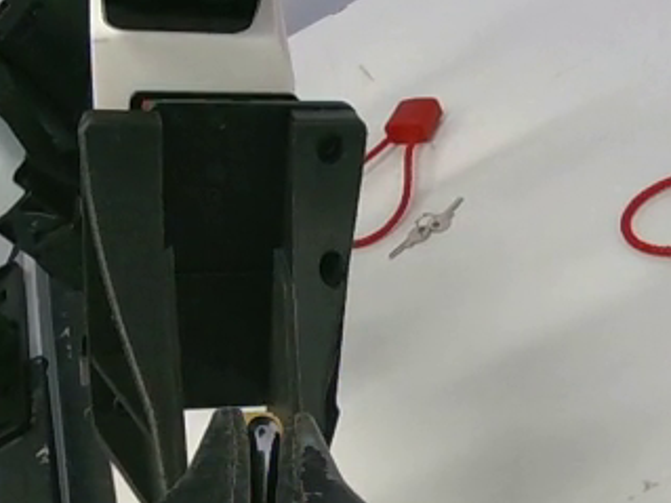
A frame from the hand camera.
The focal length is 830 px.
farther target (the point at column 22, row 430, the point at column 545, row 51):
the point at column 545, row 51
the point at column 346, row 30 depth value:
77.8 centimetres
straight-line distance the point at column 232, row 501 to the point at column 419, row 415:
37.0 centimetres
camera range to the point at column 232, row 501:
9.5 centimetres
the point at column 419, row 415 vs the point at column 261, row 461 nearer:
the point at column 261, row 461
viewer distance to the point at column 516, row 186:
55.5 centimetres
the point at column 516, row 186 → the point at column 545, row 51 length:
14.5 centimetres
